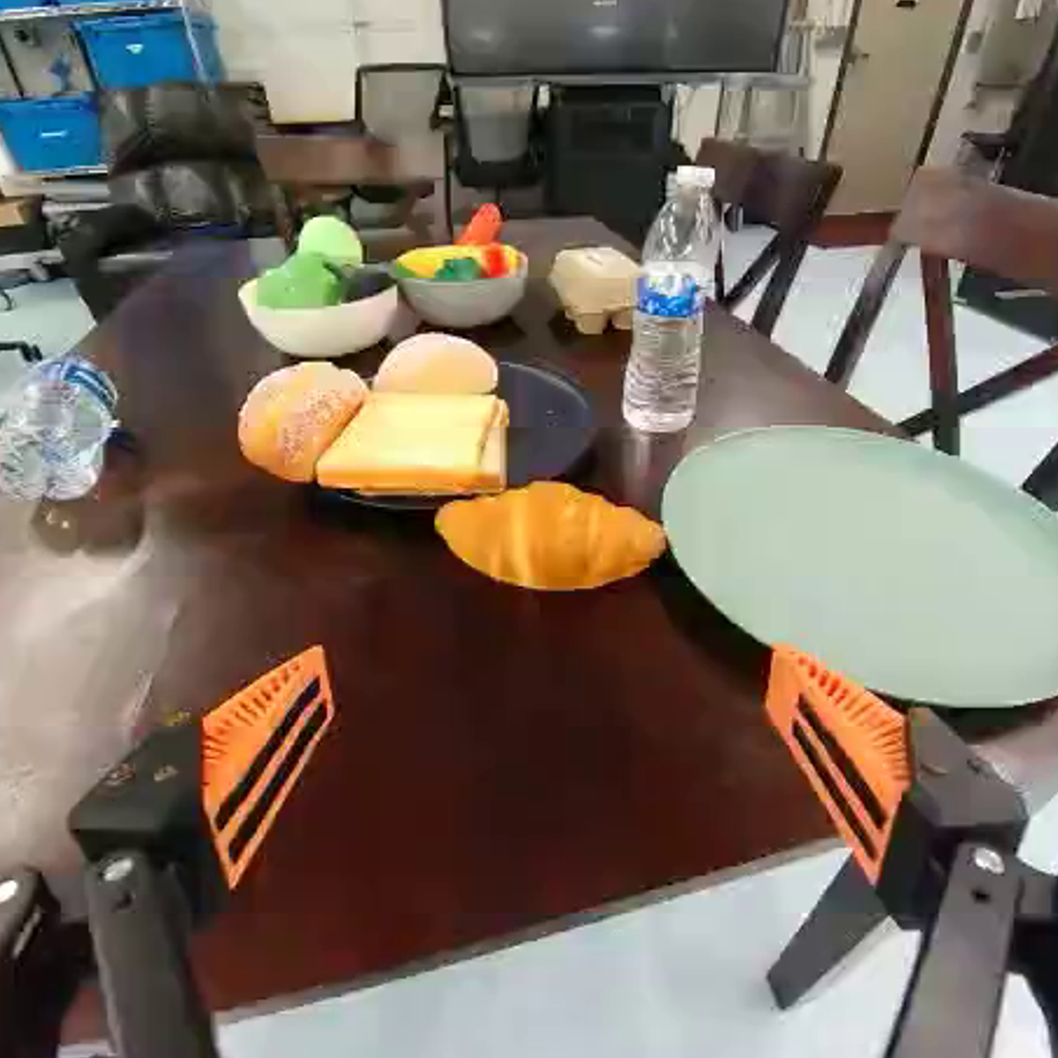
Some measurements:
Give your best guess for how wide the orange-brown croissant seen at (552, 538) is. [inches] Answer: 2.5 in
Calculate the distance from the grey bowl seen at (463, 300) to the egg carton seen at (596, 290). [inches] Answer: 5.9 in
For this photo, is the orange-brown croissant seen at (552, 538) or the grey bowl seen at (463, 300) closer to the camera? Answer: the orange-brown croissant
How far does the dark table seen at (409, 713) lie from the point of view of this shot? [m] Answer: 0.272 m
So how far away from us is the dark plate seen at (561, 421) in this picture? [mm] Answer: 482 mm
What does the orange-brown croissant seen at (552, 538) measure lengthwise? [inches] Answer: 5.4 in
